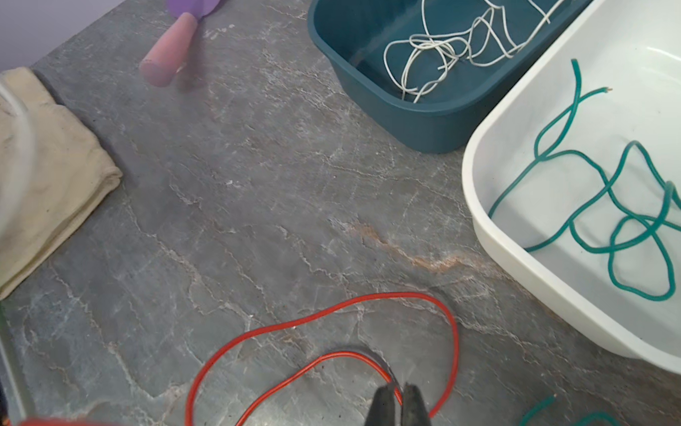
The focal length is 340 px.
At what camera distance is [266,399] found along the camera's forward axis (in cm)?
22.7

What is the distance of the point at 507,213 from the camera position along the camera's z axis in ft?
0.732

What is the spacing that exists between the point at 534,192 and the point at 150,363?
11.66 inches

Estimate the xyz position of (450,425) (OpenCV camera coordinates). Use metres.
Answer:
(0.065, 0.117, 0.189)

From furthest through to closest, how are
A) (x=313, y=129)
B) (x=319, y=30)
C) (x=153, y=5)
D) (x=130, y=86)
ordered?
(x=153, y=5)
(x=130, y=86)
(x=313, y=129)
(x=319, y=30)

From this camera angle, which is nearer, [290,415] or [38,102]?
[290,415]

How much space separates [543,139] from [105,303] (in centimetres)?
35.8

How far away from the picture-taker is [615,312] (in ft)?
0.594

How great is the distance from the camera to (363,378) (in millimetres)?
214

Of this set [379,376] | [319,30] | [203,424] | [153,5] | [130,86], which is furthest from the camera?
[153,5]

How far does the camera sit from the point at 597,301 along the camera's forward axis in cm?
18.6

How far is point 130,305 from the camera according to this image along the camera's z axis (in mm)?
286

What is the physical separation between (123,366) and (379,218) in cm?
20.7

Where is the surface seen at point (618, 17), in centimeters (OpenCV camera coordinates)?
(20.7, -13.7, 22.1)

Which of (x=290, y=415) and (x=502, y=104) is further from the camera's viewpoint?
(x=290, y=415)

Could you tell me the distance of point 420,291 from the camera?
8.82 inches

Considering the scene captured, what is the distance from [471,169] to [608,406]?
0.149 metres

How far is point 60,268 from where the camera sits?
320 millimetres

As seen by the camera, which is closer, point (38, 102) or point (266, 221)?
point (266, 221)

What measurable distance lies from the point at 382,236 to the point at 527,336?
0.377 feet

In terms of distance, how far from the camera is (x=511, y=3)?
297 millimetres

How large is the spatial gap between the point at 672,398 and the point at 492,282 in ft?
0.367

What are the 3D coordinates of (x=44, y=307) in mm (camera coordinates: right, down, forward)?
(-229, 70, 308)
